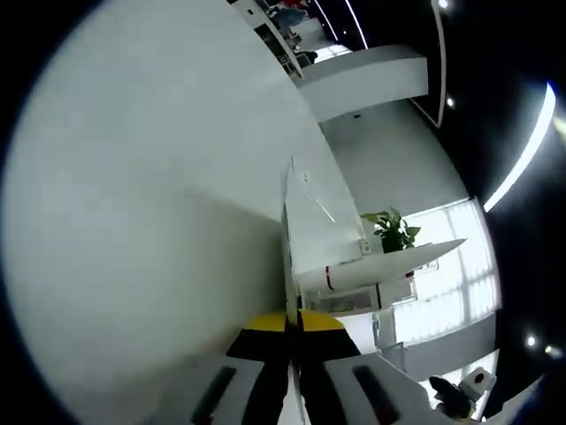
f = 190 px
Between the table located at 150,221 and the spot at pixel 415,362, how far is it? It comes to 2812 mm.
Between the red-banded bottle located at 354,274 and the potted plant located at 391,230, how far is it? It comes to 892 mm.
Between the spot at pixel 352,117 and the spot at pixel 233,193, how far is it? It comes to 3539 mm.
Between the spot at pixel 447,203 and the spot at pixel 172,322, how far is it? It comes to 2901 mm.
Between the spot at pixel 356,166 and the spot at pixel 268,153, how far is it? It comes to 2746 mm.
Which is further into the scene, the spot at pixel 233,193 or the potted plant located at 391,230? It would be the potted plant located at 391,230.
